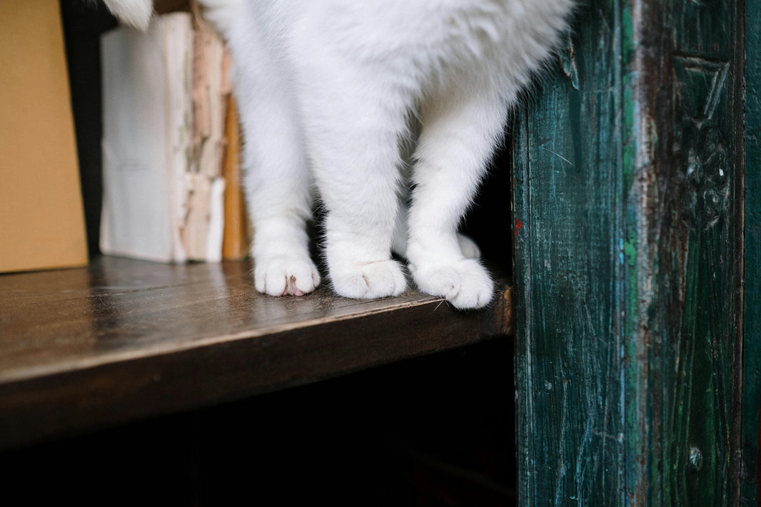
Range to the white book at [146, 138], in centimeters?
62.0
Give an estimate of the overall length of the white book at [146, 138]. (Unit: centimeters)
20.0
